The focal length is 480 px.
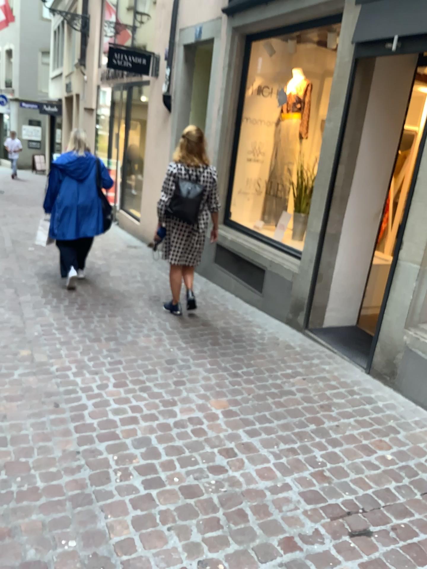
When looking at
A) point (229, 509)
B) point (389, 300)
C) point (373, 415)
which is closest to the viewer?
point (229, 509)

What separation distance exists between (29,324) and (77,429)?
161 cm

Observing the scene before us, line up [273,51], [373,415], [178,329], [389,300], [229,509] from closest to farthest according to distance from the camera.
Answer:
[229,509] → [373,415] → [389,300] → [178,329] → [273,51]

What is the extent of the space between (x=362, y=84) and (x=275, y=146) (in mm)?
1541

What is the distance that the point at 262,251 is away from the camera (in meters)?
4.65

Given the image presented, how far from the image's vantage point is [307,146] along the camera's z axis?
4.56 metres

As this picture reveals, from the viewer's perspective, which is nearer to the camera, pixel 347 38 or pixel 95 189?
pixel 347 38

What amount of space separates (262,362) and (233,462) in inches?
47.6

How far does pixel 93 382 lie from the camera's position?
2955mm

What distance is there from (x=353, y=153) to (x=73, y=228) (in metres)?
2.75

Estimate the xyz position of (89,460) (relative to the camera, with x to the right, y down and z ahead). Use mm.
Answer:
(-571, 839, 2211)

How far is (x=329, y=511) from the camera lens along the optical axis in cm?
201

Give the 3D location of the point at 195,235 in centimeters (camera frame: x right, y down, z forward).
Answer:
(-14, -36, 409)

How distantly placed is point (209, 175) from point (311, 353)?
1.66m

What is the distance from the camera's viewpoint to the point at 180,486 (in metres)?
2.08

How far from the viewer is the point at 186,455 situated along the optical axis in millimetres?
2295

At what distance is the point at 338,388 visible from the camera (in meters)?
3.09

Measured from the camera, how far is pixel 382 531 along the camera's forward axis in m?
1.92

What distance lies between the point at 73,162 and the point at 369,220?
283 centimetres

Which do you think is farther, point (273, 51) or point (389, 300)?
point (273, 51)

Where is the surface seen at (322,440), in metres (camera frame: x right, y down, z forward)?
(0.58, 0.85, 2.52)

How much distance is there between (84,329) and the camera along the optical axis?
150 inches
